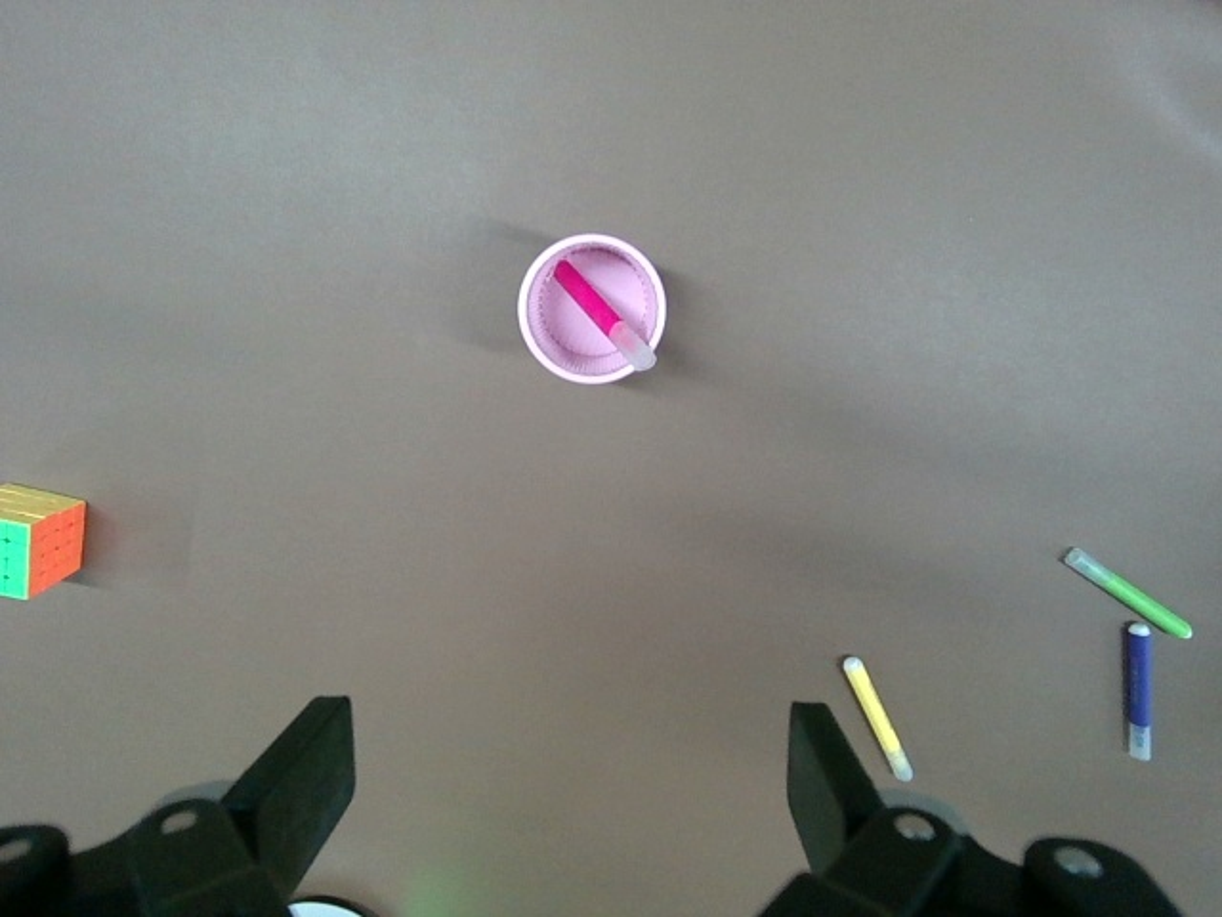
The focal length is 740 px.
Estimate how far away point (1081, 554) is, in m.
0.60
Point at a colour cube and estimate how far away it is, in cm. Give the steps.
Pixel: (42, 541)
Endpoints: (43, 491), (43, 591)
Size in pixels = 591 - 491 = 100 px
Actual size ≈ 7.6 cm
Distance = focal length · actual size / size in pixels = 740 · 7.6 / 100 = 56.2 cm
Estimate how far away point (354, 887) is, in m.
0.68
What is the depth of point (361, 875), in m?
0.67
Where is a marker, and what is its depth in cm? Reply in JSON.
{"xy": [598, 314], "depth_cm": 47.8}
